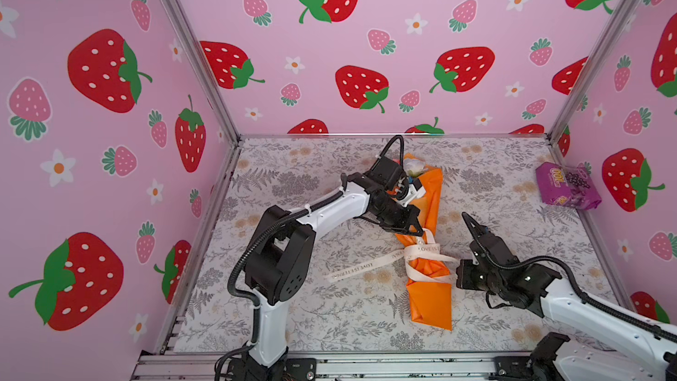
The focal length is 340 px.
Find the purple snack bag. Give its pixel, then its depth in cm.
(566, 186), 102.1 cm
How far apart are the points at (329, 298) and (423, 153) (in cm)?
58.4
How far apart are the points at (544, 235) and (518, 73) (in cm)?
51.9
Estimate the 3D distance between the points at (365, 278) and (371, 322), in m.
0.11
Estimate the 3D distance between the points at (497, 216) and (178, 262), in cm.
93.3
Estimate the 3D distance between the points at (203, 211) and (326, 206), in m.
0.68
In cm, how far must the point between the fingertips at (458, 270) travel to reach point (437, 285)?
7.2
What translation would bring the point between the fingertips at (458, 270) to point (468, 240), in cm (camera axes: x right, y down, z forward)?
5.8, -5.3, 11.2
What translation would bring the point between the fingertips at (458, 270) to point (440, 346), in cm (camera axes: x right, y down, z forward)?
-5.7, 15.9, -6.5
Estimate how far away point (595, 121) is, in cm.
105.1
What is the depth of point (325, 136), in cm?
127.0
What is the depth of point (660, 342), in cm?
44.6
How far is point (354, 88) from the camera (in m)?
1.13
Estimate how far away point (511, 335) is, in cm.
81.6
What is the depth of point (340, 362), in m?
0.78
